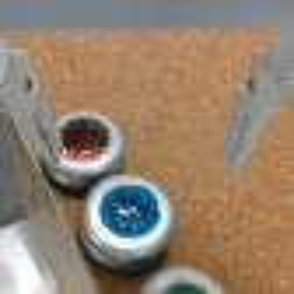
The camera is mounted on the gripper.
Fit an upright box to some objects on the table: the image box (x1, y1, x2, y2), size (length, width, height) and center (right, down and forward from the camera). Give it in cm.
- silver jar with blue top: [80, 175, 175, 273]; [6.4, 6.1, 4.3]; [-1.4, 5.9, 27.7] cm
- silver jar with red top: [42, 112, 126, 192]; [6.3, 6.1, 3.9]; [-5.0, 0.7, 31.6] cm

